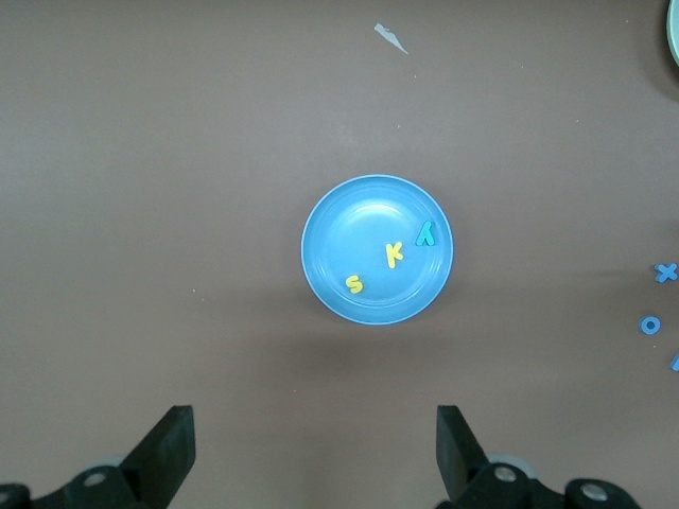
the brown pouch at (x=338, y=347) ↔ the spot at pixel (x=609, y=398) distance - Can't see any brown pouch.
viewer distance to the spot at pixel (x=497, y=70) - 525 mm.
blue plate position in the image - (x=341, y=243)
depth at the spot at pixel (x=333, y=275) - 556 mm.
